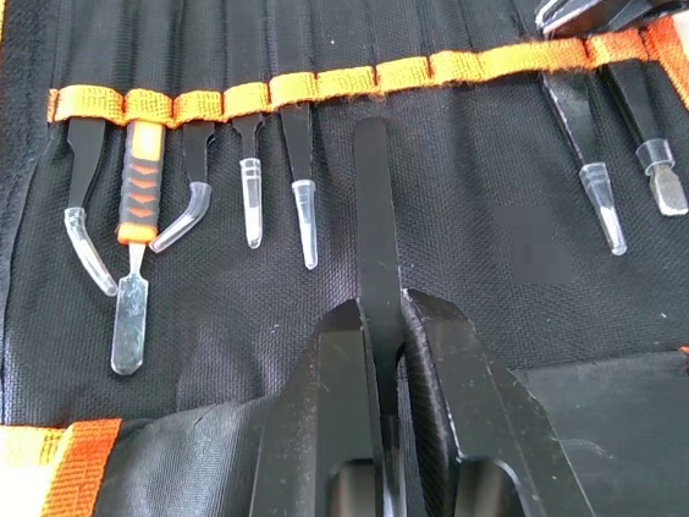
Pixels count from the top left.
pixel (321, 202) observed depth - 13.3 cm
est. distance pixel (301, 106) to pixel (288, 124) - 0.7 cm
lens-to-pixel (615, 65) distance - 14.1 cm
pixel (573, 71) depth from viewpoint - 14.2 cm
pixel (100, 86) depth estimate - 14.2 cm
pixel (301, 106) range from camera - 14.3 cm
